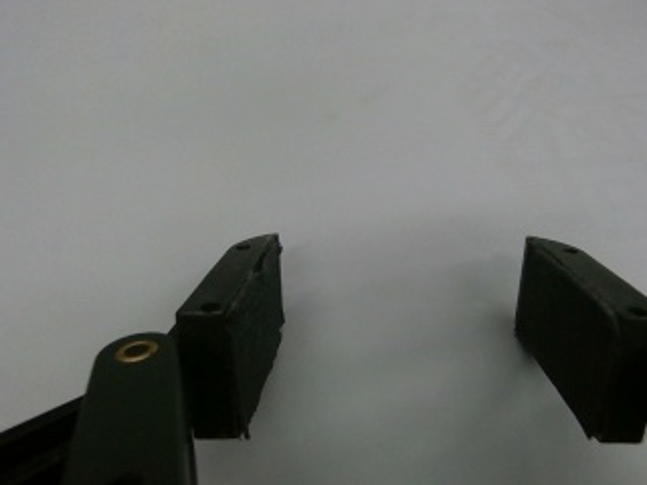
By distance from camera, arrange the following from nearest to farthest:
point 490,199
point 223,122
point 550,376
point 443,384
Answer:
point 550,376 < point 443,384 < point 490,199 < point 223,122

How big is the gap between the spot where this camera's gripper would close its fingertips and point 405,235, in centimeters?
1.4

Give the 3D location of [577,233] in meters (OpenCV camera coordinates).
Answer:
(0.071, -0.003, 0.117)

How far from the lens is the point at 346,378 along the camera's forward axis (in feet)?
0.34

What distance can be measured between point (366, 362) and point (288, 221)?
4.6 centimetres

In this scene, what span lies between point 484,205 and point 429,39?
78mm

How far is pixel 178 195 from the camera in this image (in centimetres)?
13.5

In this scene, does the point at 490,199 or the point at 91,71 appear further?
the point at 91,71

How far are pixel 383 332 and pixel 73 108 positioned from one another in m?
0.13

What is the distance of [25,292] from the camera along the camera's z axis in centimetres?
12.1

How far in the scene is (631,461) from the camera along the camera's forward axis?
0.284ft

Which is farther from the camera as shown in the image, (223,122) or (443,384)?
(223,122)

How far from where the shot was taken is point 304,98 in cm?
15.2

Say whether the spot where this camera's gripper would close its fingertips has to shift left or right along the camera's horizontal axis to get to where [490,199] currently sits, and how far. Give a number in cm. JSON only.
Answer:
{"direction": "right", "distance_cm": 3.0}

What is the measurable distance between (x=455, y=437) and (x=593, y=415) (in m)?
0.04

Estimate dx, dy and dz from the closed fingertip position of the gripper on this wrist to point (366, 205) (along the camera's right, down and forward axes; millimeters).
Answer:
(-6, -18, 15)

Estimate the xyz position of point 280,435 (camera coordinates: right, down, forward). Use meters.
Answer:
(-0.009, 0.043, 0.098)

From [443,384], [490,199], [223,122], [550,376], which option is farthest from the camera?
[223,122]

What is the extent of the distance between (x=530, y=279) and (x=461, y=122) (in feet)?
0.24

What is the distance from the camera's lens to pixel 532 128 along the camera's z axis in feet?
0.45

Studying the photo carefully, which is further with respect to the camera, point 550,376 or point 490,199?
point 490,199

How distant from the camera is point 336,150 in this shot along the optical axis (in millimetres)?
139

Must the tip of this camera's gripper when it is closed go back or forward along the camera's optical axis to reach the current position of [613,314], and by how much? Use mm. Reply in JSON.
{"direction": "back", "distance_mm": 51}

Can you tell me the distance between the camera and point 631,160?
128mm

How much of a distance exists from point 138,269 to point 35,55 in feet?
0.36

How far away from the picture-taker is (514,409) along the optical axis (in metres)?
0.10

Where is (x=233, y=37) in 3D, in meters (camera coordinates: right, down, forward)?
(-0.034, -0.079, 0.173)
